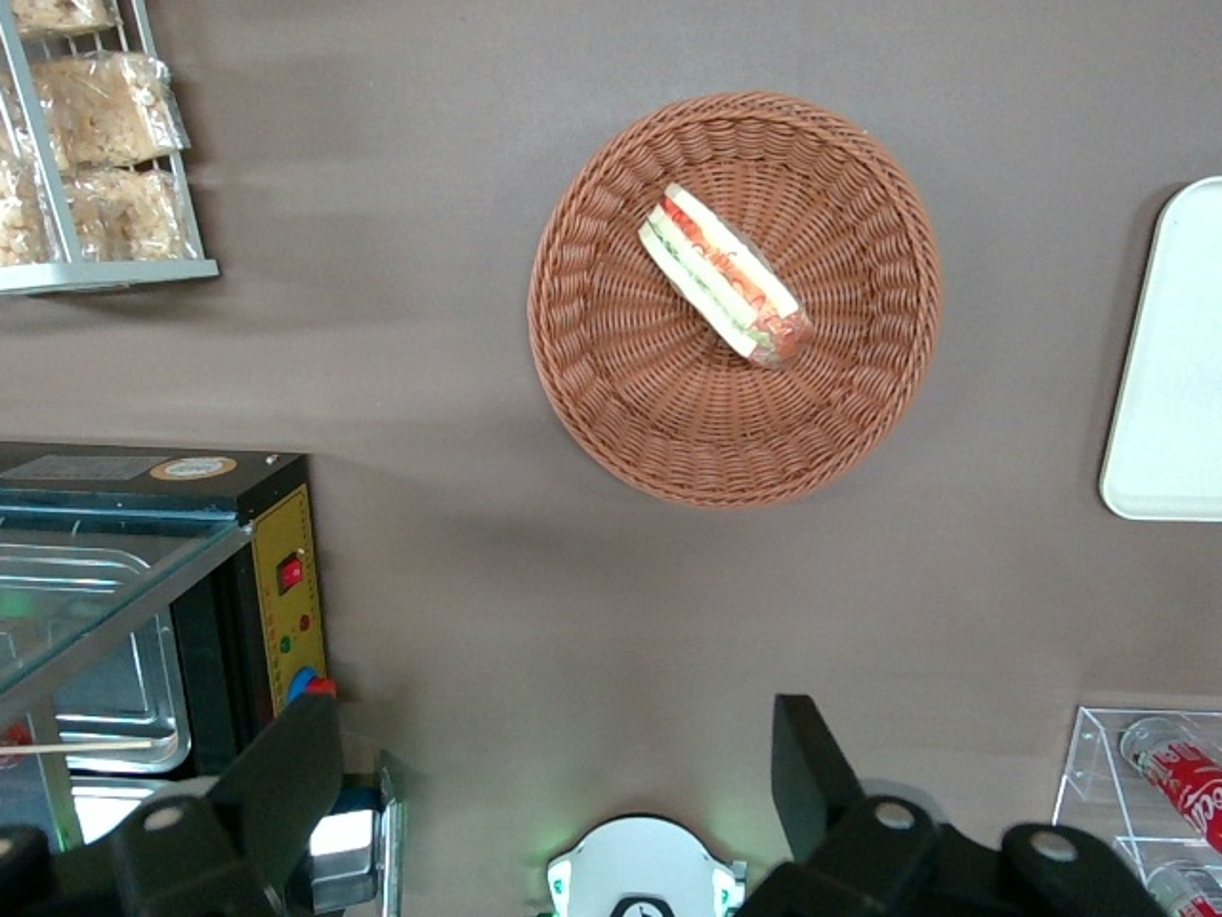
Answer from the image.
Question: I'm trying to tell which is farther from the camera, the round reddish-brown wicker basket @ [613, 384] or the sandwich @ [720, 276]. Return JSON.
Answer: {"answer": "round reddish-brown wicker basket"}

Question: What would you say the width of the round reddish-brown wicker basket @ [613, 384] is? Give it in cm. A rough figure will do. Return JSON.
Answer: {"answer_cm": 29}

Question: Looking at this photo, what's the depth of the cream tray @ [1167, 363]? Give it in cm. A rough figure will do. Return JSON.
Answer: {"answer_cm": 58}

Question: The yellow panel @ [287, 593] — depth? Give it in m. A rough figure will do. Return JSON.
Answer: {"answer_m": 0.60}

